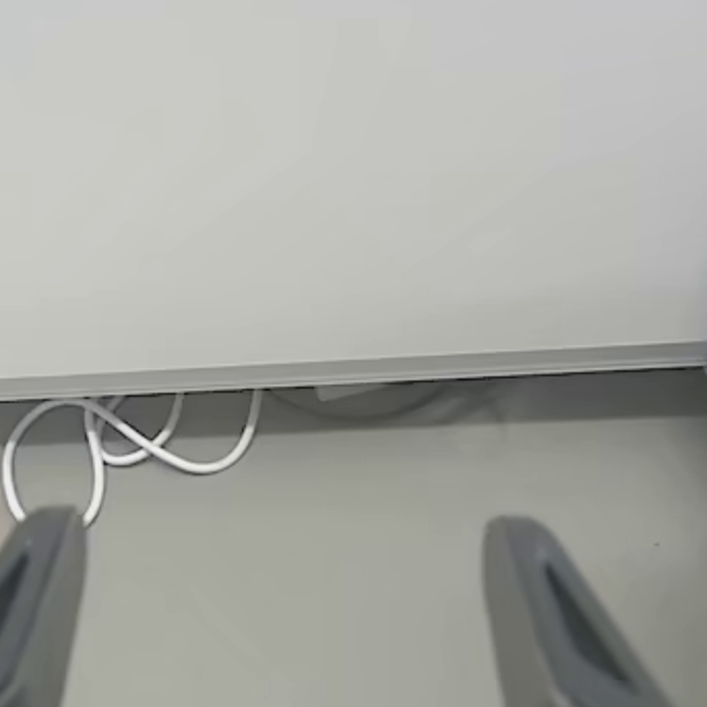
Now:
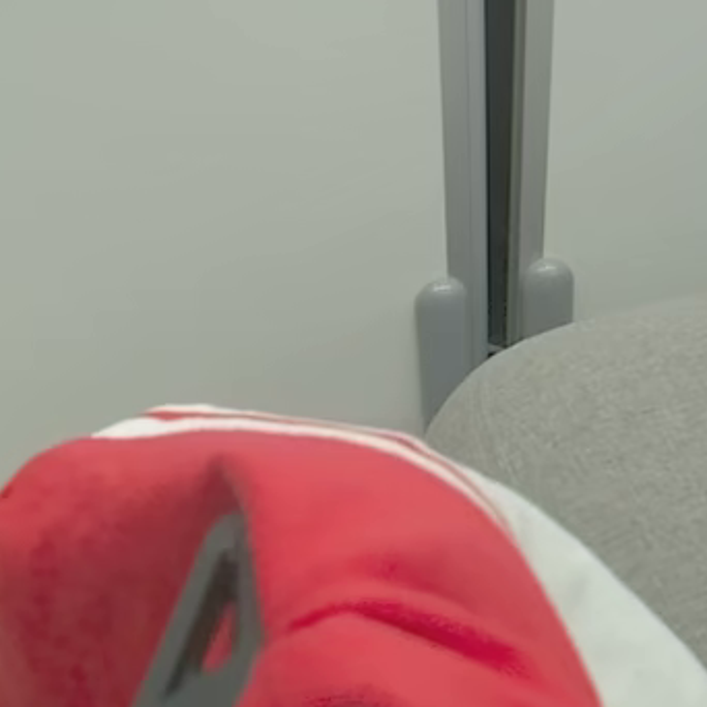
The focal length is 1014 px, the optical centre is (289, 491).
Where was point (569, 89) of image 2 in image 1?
out of view
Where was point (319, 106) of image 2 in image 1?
out of view
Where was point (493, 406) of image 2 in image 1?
out of view
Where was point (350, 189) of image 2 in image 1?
out of view
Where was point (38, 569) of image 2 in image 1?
moved
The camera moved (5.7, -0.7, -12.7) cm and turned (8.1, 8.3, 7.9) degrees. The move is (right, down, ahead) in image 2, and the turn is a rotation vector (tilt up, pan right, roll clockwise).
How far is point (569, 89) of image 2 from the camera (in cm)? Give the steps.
Same point in image 1: out of view, so can't triangulate
Estimated depth ≈ 67.6 cm
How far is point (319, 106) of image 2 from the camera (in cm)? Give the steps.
Same point in image 1: out of view, so can't triangulate
Estimated depth ≈ 66.2 cm
